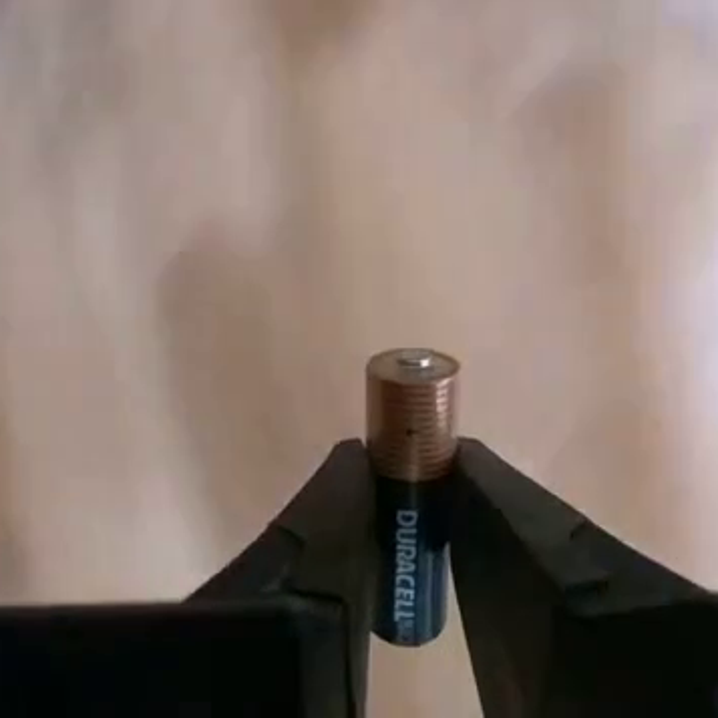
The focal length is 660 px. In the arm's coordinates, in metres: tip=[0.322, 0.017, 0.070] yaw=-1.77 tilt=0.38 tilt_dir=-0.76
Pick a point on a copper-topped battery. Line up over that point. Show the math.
Copper-topped battery: at (409, 373)
Going straight down, the gripper lands at: (331, 408)
Error right in the picture ≈ -0.008 m (measured parallel to the ground, though from here the point appears right of the landing spot)
Error up in the picture ≈ 0.018 m
Picture right, in the arm's axes = (cos(yaw), sin(yaw)) = (cos(-1.77), sin(-1.77)) = (-0.198, -0.980)
Picture up, in the arm's axes = (-sin(yaw), cos(yaw)) = (0.980, -0.198)
Move = error right × picture right + error up × picture up = -0.008 × (-0.198, -0.980) + 0.018 × (0.980, -0.198) = (0.019, 0.004) m
Target = tip + move = (0.322, 0.017) + (0.019, 0.004) = (0.341, 0.021) m
Length of the move = √(0.019² + 0.004²) = 0.019 m
Already lined up (within 0.02 m)? 0.019 < 0.02, so yes
